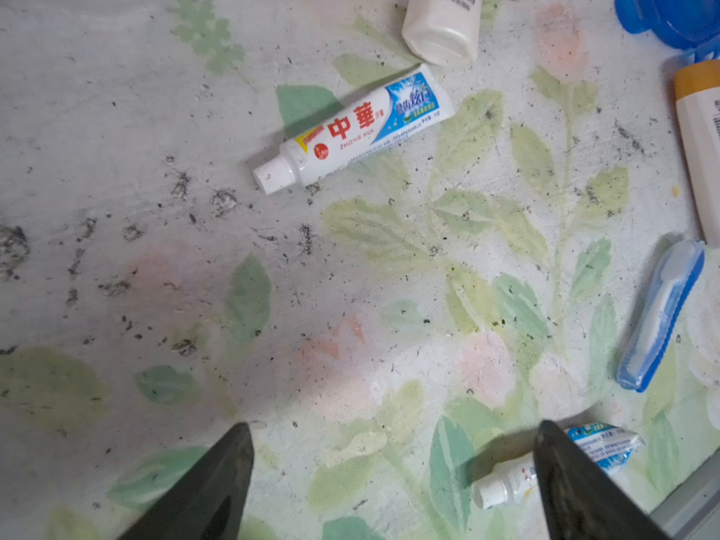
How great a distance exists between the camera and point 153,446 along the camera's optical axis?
144mm

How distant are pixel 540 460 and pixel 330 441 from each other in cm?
9.3

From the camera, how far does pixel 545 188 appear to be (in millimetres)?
191

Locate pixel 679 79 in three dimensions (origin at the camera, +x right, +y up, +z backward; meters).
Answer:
(0.219, 0.122, -0.209)

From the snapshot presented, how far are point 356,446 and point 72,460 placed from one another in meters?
0.10

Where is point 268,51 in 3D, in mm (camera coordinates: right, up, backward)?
(-40, 91, -155)

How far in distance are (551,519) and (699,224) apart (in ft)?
0.84

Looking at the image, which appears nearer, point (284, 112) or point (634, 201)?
point (284, 112)

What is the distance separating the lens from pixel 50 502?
0.14m

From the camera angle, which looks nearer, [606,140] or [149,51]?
[149,51]

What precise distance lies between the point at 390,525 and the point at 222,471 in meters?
0.11

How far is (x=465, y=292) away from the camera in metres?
0.18

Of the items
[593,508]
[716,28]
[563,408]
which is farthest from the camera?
[716,28]

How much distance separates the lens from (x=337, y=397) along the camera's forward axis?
0.16 meters

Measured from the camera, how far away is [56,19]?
5.41 inches

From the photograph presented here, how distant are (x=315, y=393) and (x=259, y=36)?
14.9 centimetres

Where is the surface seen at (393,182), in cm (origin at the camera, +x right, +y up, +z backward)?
(1.7, 4.0, -16.8)

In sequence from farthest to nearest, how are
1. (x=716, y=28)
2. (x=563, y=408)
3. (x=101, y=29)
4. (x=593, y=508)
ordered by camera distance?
1. (x=716, y=28)
2. (x=563, y=408)
3. (x=101, y=29)
4. (x=593, y=508)

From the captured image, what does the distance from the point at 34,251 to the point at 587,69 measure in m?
0.29

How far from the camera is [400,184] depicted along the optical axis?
0.555 ft

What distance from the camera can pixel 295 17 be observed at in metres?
0.16

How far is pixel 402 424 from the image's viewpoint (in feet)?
0.55

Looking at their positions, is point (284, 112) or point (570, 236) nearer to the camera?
point (284, 112)
